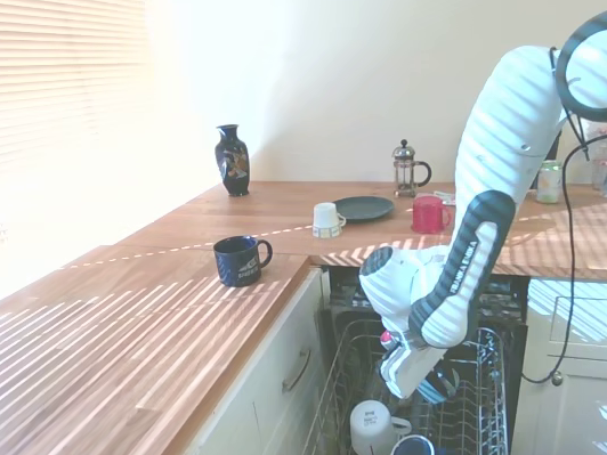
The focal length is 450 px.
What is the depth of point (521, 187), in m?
0.570
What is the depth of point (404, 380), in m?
0.788
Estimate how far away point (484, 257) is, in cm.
58.9
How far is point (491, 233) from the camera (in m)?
0.575
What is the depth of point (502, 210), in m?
0.561
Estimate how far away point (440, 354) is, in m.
0.832
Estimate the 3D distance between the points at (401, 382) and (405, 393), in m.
0.027
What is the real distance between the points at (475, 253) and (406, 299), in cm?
17.8
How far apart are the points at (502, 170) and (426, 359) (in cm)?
39.5
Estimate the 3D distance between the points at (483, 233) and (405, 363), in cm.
31.4
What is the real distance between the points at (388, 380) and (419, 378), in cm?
6.1
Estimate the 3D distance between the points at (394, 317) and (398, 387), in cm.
13.2
